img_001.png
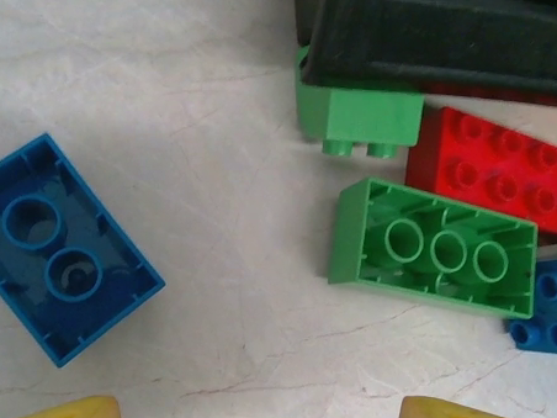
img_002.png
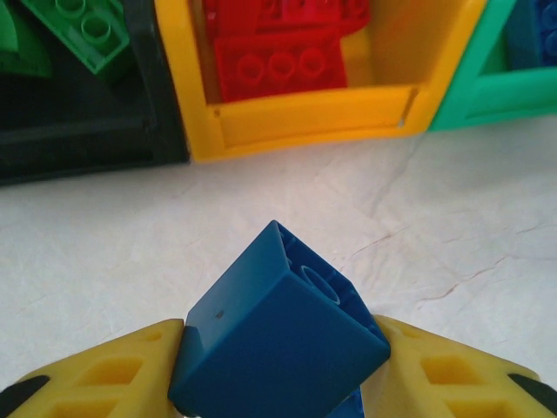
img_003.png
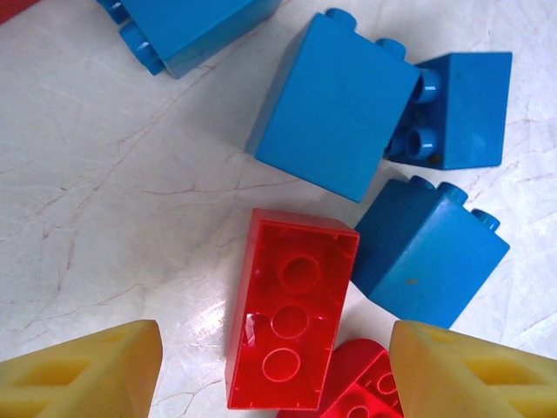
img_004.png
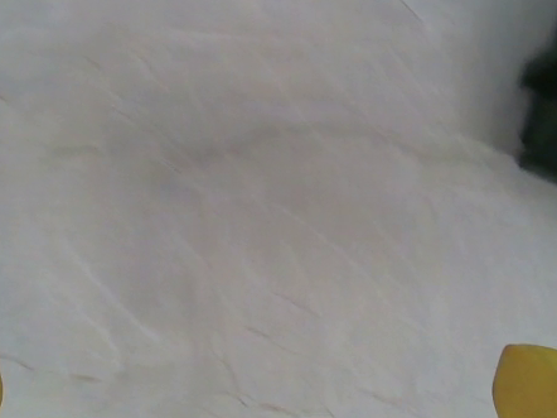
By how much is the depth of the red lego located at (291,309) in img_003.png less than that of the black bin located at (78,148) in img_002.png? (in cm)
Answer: 3.4
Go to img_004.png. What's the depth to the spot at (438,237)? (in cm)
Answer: 22.1
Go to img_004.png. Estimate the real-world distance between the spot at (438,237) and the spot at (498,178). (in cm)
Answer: 4.2
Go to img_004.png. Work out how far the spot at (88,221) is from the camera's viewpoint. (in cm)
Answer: 19.4
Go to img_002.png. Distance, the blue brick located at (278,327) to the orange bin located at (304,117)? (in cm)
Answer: 10.9
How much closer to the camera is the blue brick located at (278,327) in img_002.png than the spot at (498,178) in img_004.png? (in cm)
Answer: 16.1
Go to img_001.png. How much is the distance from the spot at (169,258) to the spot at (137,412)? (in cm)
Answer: 4.5
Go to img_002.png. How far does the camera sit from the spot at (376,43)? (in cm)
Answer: 18.6
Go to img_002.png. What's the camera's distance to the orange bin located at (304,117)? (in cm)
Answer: 15.6
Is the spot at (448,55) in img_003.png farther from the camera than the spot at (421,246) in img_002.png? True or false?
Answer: false
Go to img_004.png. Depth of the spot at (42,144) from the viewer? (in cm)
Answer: 19.6
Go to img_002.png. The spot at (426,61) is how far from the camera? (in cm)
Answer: 15.0
